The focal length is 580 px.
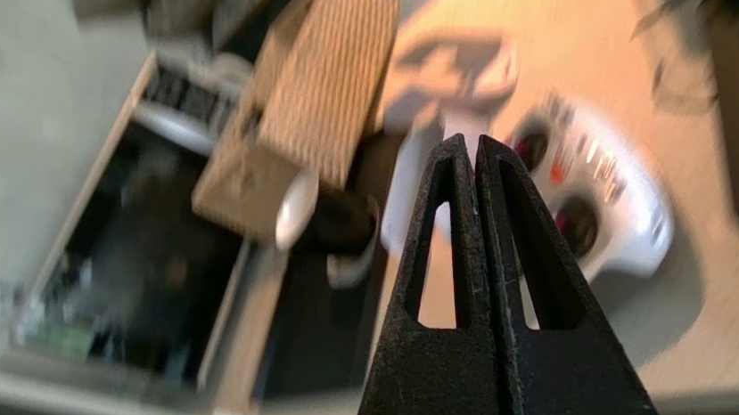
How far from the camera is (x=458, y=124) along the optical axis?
59.1 centimetres

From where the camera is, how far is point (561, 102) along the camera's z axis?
42.6cm

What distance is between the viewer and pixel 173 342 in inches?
38.29

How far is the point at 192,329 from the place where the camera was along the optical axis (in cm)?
97.9

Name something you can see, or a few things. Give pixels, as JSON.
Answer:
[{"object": "woven box", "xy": [324, 64]}, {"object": "white appliance", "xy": [600, 207]}]
